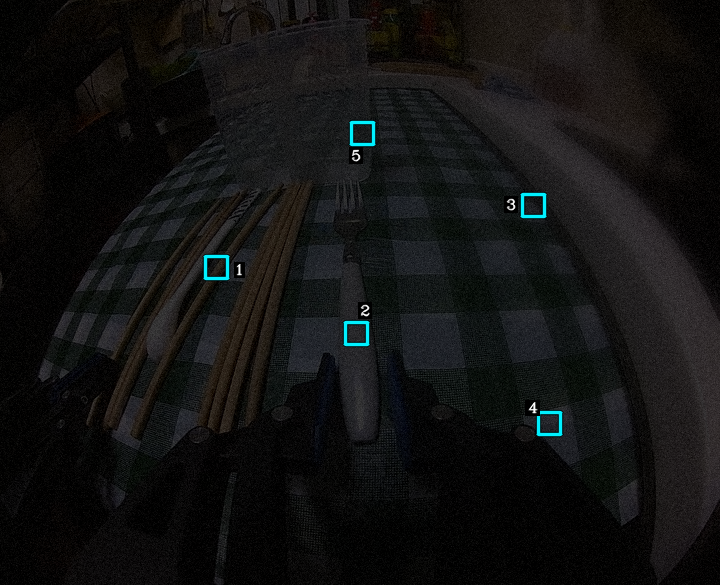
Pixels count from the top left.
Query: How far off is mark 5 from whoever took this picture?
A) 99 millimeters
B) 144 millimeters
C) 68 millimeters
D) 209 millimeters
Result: D
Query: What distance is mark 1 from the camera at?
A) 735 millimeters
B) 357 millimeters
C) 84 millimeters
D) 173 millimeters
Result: D
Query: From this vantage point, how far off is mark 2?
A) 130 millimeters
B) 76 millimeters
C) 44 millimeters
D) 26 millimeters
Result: A
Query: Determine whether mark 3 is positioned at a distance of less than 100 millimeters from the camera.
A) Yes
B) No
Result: B
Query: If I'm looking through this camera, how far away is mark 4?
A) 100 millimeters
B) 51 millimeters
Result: A
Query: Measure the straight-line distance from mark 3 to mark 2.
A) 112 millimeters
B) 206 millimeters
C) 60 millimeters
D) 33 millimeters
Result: B
